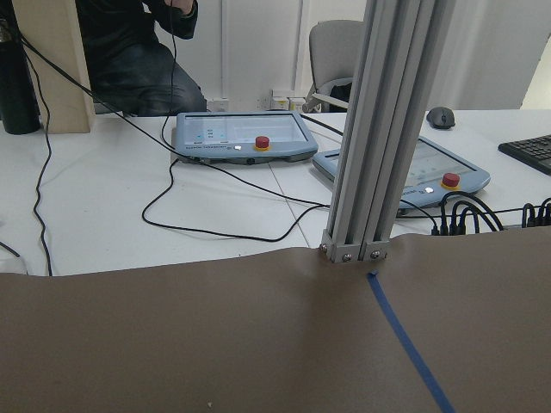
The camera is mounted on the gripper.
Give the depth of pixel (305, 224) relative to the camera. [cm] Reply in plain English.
66.1 centimetres, roughly.
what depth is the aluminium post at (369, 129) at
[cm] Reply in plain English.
35.1 centimetres from the camera.
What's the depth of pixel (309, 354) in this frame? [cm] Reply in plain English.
Pixel (309, 354) sits about 32.8 centimetres away.
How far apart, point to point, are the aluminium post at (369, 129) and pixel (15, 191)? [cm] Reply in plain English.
I'd say 63.4 centimetres.
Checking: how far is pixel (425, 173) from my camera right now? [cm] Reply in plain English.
Depth: 77.6 centimetres.
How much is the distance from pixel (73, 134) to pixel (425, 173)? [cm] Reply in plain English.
Roughly 75.6 centimetres.
